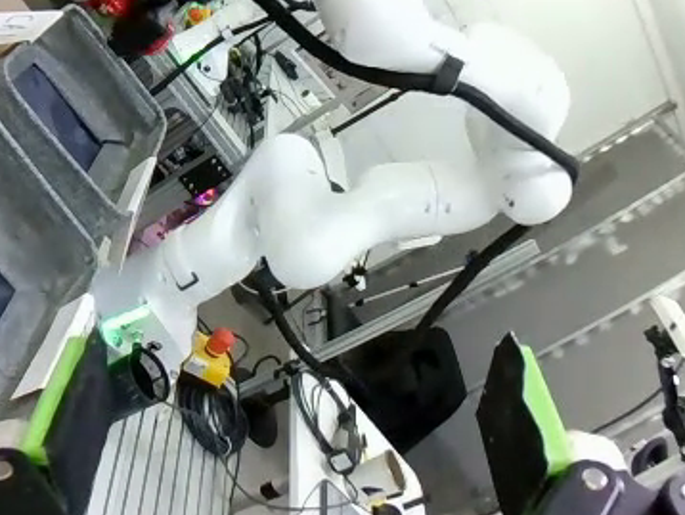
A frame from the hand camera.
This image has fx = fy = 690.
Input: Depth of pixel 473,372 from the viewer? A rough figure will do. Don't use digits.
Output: one hundred thirty inches
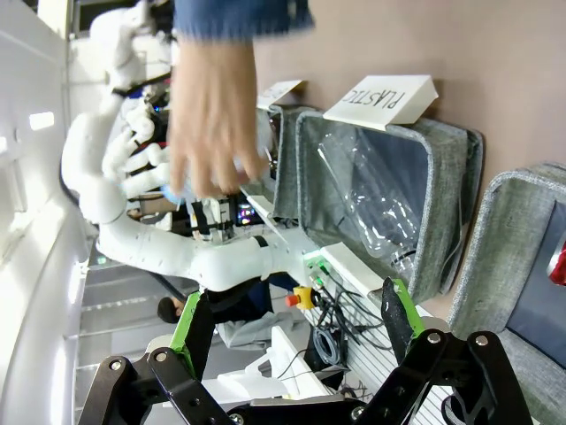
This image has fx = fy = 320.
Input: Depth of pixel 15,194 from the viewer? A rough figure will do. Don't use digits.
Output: ninety inches
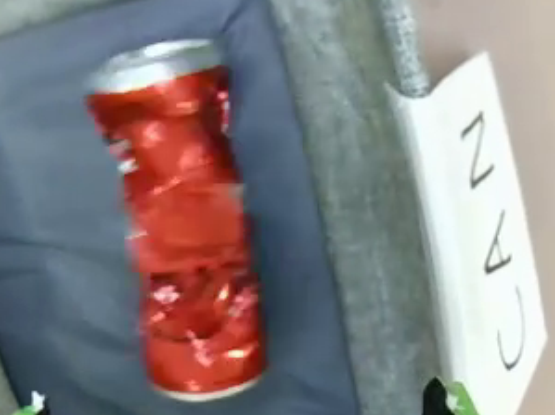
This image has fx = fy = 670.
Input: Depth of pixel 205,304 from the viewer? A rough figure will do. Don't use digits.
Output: nine inches
